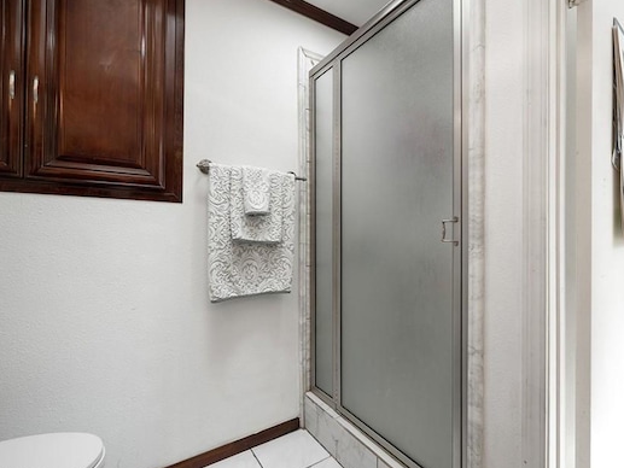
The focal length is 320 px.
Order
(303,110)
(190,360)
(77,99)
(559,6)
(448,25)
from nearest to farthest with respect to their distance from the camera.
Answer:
(559,6)
(448,25)
(77,99)
(190,360)
(303,110)

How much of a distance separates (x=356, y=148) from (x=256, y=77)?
680mm

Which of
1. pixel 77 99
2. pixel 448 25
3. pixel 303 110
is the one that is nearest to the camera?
pixel 448 25

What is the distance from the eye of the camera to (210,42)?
61.1 inches

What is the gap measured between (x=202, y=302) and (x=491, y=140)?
1.36 metres

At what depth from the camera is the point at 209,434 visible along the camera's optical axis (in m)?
1.56

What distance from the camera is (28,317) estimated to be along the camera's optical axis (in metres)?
1.21

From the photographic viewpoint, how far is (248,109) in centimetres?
165

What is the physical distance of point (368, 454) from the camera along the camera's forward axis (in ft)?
4.37

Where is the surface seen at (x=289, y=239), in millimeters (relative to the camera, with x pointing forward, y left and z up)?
(1667, 114, -27)

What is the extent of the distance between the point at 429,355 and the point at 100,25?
1796mm

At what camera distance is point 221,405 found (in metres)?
1.59

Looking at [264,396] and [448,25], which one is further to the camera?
[264,396]

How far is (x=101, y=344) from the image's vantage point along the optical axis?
133 centimetres

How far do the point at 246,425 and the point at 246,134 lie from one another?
148 centimetres

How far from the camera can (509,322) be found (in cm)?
83

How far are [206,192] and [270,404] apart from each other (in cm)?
116

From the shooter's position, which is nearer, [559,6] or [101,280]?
[559,6]

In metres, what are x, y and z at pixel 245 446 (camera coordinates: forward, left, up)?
(1.64, 0.33, -1.07)

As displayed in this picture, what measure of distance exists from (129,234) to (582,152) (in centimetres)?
159

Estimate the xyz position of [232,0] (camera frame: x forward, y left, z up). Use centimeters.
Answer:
(161, 39, 117)

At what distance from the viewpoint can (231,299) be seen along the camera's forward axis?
1613mm

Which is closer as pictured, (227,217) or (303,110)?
(227,217)
